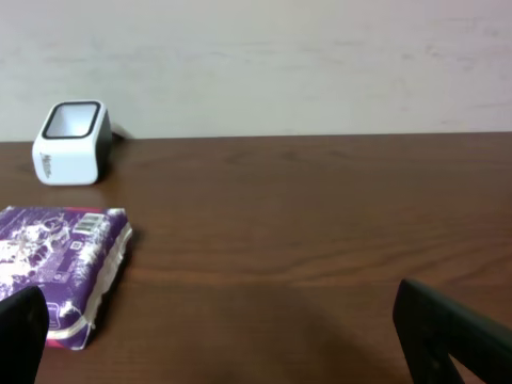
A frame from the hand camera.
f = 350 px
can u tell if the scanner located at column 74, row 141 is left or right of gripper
left
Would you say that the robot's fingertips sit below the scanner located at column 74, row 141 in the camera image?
yes
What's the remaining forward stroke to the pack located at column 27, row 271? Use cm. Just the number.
13.7
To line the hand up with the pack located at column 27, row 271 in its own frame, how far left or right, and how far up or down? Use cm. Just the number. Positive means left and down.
14.2, 9.1
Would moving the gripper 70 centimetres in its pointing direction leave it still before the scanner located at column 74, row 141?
no
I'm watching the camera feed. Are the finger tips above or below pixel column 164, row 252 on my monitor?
below
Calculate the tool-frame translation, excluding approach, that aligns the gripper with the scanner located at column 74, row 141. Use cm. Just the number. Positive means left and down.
18.8, 5.9
